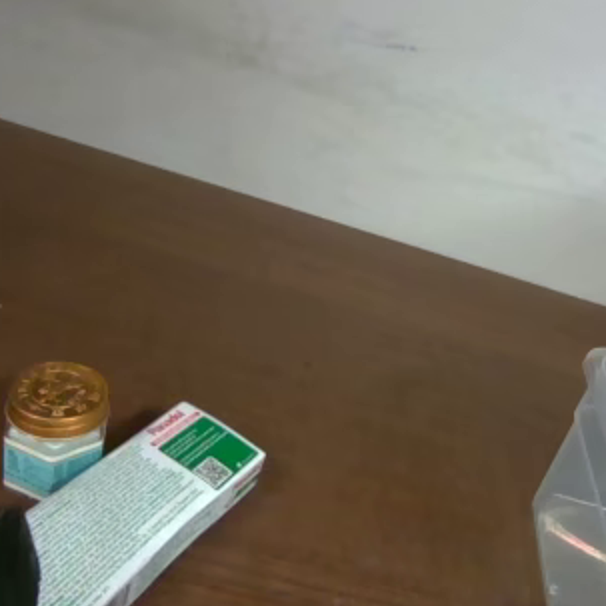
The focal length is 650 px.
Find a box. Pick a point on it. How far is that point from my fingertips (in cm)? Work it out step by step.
Where the fingertips would meet: at (350, 537), depth ≈ 9.5 cm
Box: at (117, 525), depth ≈ 24.8 cm
Ahead = object depth - fingertip depth = 24.8 - 9.5 = 15.3 cm
Right of the fingertips ≈ -9.1 cm
Down from the fingertips ≈ 4.9 cm
Straight-line distance = √(ahead² + right² + down²) = √(15.3² + (-9.1)² + 4.9²) = 18.5 cm
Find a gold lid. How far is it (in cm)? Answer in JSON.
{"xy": [59, 397], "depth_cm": 26.5}
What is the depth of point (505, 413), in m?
0.44
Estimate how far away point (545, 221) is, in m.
0.62
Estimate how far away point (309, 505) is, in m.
0.32
